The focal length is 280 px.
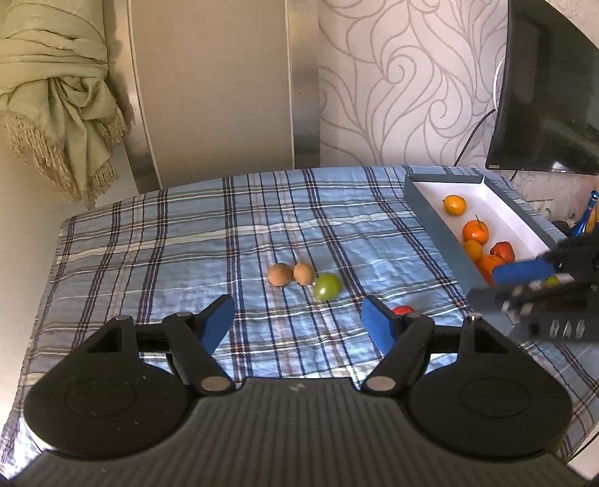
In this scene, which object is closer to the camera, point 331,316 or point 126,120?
point 331,316

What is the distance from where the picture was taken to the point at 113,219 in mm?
376

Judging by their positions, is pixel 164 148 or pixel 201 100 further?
pixel 164 148

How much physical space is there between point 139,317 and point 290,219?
0.780 feet

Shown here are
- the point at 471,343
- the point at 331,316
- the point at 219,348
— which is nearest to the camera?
the point at 471,343

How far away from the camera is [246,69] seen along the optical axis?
1.410 feet

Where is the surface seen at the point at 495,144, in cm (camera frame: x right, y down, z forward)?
(49.2, -23.0, 54.9)

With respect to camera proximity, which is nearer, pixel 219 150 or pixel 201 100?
pixel 201 100

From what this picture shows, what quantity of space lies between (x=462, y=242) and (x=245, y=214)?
30.7cm

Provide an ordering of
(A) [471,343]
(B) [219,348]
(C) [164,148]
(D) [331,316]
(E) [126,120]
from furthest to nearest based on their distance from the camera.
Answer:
(C) [164,148], (E) [126,120], (D) [331,316], (B) [219,348], (A) [471,343]

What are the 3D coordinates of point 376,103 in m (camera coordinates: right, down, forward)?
(0.169, -0.290, 0.550)

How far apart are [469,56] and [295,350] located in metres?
0.731

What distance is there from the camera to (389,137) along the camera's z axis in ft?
1.981

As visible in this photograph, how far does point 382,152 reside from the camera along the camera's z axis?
625 millimetres

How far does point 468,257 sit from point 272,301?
0.699ft

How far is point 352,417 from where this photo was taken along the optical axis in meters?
0.049

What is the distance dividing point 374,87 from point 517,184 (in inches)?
25.75

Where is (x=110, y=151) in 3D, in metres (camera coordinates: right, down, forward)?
(-0.352, -0.156, 0.419)

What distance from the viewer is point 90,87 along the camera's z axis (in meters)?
0.312

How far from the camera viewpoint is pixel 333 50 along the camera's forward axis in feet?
1.537

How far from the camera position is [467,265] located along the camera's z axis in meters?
0.262

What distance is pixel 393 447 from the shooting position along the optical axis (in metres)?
0.040

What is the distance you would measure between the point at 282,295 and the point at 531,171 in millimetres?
995
